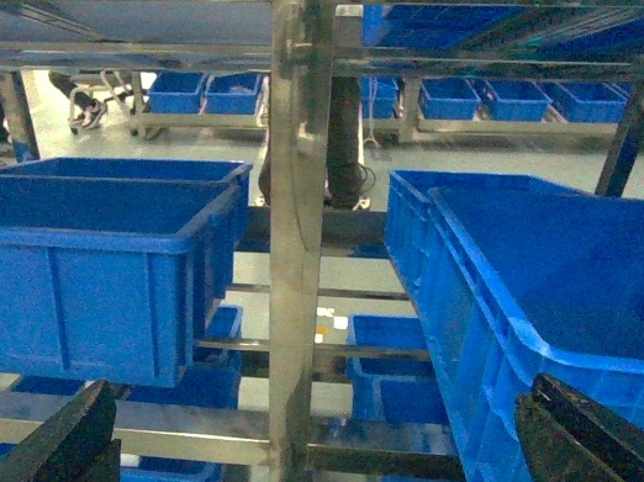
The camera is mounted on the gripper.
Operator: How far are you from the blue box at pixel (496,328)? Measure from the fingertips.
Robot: 31.9 cm.
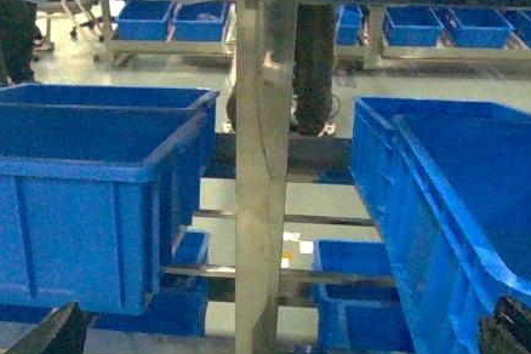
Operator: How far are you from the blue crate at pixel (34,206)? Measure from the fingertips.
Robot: 44.9 cm.
